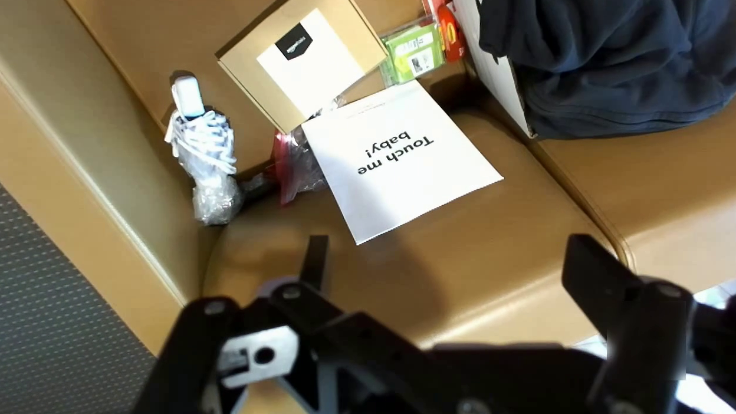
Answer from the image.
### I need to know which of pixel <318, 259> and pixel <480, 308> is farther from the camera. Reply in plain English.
Pixel <480, 308> sits farther back.

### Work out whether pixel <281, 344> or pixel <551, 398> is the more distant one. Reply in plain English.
Pixel <281, 344> is deeper.

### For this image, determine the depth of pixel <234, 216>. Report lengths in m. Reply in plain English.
0.837 m from the camera.

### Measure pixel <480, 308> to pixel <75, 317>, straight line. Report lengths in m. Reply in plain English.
I'd say 1.413 m.

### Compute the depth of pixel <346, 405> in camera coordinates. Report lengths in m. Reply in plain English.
Depth: 0.102 m.

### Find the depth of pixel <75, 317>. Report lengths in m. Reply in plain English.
1.403 m from the camera.

